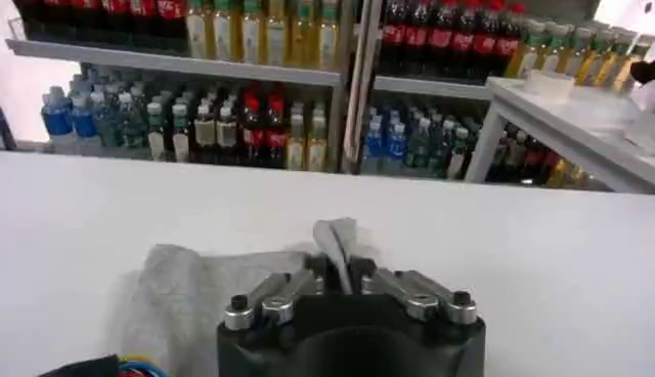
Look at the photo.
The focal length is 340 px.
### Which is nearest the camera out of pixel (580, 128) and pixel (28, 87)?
pixel (580, 128)

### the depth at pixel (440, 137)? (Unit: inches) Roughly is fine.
39 inches

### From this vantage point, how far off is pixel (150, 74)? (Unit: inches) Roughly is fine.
39 inches

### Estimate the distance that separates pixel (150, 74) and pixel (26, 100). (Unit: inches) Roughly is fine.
16 inches

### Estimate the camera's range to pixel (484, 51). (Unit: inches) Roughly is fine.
35 inches

